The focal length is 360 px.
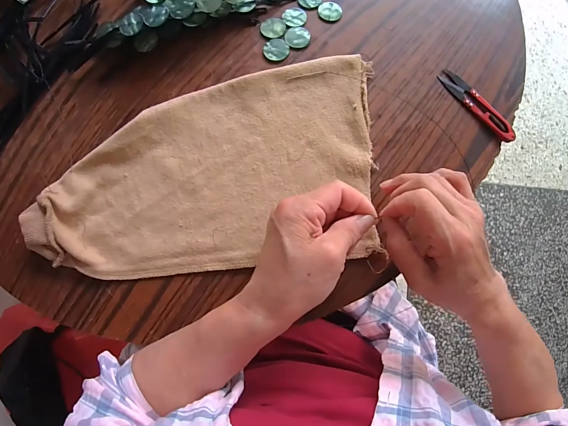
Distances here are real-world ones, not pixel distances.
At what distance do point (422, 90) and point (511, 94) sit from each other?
0.386 ft

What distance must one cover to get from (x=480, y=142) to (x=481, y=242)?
15.3 centimetres

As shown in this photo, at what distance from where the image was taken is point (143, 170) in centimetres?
30.5

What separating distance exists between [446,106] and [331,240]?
20.1cm

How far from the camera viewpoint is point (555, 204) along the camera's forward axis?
1015mm

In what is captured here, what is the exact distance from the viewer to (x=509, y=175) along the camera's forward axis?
1.025 metres

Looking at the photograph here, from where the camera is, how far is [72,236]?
28.9 centimetres

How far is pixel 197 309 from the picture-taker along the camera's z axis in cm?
29.9

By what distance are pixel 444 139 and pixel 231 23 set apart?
0.242 metres

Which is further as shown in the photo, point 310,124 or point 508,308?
point 310,124

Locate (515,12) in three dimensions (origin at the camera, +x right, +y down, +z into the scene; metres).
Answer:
(0.301, -0.262, 0.334)

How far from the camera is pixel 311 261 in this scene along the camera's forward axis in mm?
221

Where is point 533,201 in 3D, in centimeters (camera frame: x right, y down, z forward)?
(87.4, -3.3, 102.1)

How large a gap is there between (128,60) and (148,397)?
0.317 meters

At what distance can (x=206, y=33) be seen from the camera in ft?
1.046

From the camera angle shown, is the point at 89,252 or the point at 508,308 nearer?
the point at 508,308

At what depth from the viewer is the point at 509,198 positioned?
3.366ft

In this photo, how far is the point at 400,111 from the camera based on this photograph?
0.316m

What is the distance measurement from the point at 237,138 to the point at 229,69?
74 mm

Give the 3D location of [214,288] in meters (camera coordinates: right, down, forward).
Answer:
(-0.061, 0.066, 0.302)
